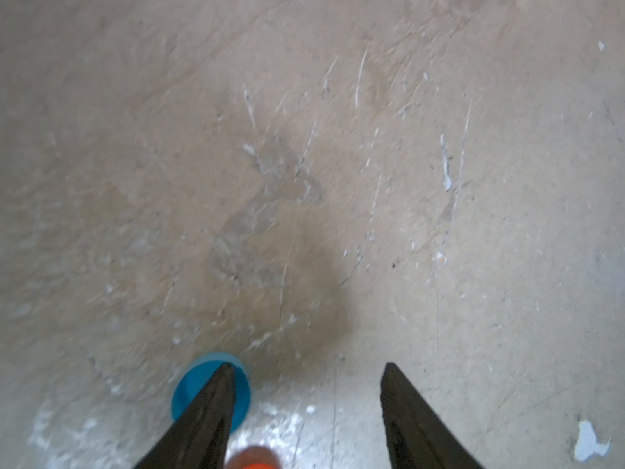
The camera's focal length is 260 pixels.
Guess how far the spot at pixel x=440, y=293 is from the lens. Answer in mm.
127 mm
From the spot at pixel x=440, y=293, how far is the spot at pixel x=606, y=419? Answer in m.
0.140 m
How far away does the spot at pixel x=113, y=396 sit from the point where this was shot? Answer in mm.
89 mm
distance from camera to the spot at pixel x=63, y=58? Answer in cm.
8.7 cm
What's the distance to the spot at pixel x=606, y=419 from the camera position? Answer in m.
0.158 m
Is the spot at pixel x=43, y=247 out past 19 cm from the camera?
no
